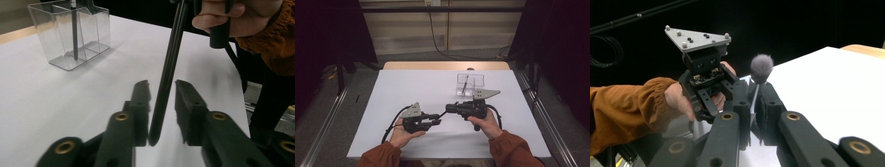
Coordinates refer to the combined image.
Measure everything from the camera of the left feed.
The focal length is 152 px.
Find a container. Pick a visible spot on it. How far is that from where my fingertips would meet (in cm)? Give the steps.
Where the fingertips would meet: pixel (160, 93), depth ≈ 11.4 cm
Container: pixel (70, 31), depth ≈ 24.2 cm
Forward = object depth - fingertip depth = 24.2 - 11.4 = 12.8 cm
Right of the fingertips ≈ -13.5 cm
Down from the fingertips ≈ -9.2 cm
Straight-line distance = √(forward² + right² + down²) = √(12.8² + (-13.5)² + (-9.2)²) = 20.8 cm
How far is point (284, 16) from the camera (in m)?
0.203
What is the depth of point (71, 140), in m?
0.060
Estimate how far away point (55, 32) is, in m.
0.232
